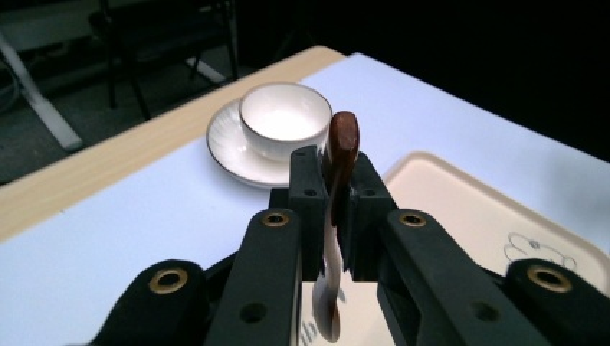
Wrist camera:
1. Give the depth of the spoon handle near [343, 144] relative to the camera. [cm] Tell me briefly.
The spoon handle near [343, 144] lies at roughly 8.4 cm from the camera.
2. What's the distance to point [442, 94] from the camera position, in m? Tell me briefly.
The z-distance from the camera to point [442, 94] is 0.600 m.
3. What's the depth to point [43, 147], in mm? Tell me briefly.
Measured from the camera, point [43, 147] is 1244 mm away.
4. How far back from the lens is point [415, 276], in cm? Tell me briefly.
From where the picture was taken, point [415, 276] is about 6.0 cm away.
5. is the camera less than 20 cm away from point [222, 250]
Nope
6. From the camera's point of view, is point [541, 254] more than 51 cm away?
Nope
